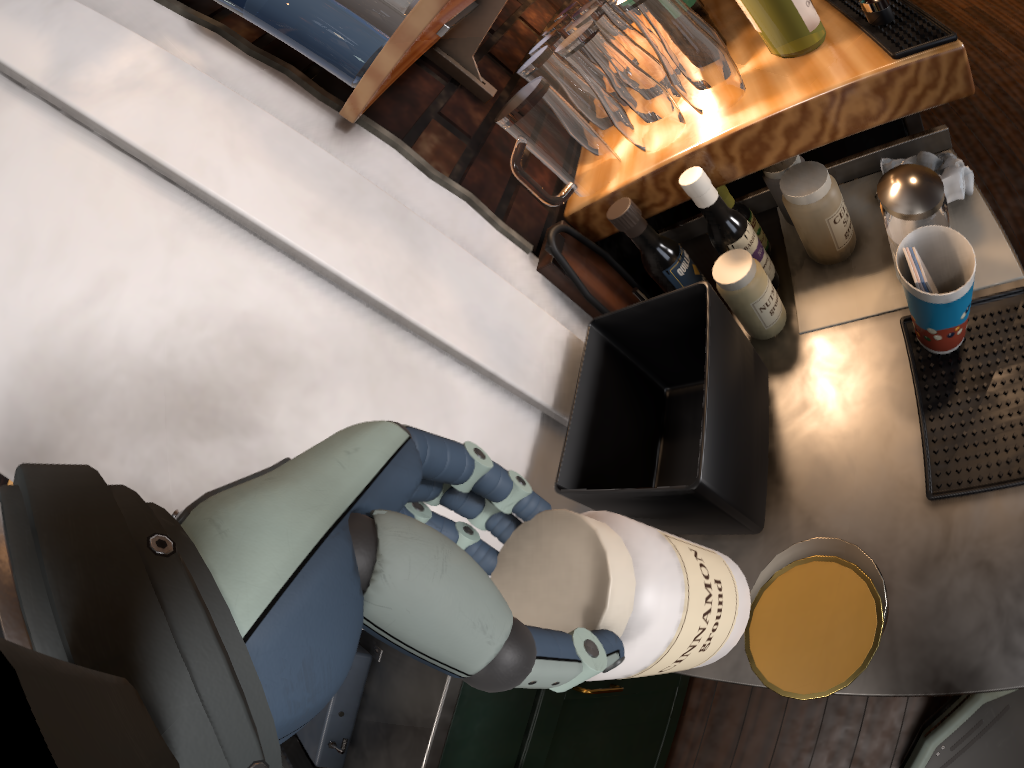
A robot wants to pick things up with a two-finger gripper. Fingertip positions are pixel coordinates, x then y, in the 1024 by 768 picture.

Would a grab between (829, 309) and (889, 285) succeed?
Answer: No

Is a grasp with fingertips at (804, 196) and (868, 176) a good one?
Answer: No

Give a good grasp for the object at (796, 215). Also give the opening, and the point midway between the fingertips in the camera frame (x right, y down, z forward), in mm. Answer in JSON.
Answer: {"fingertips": [[782, 215], [846, 187]], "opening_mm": 90, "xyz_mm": [348, -210, 397]}

